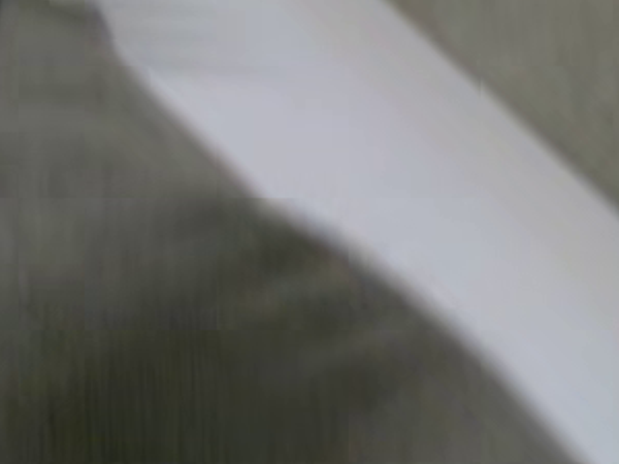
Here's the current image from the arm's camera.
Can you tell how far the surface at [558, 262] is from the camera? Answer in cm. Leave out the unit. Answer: 51.0
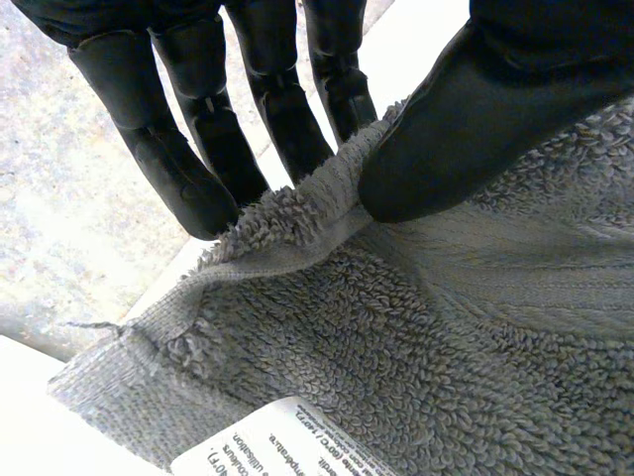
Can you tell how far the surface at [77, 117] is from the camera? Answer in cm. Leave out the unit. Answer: 44.7
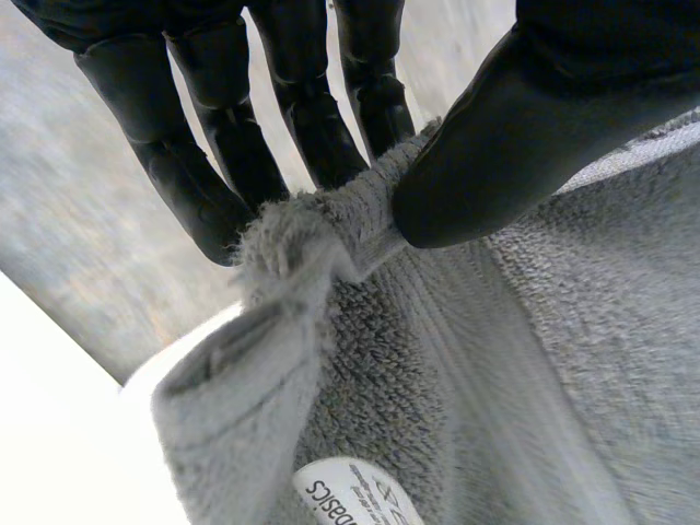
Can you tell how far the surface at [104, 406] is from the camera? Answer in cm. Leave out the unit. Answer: 53.6
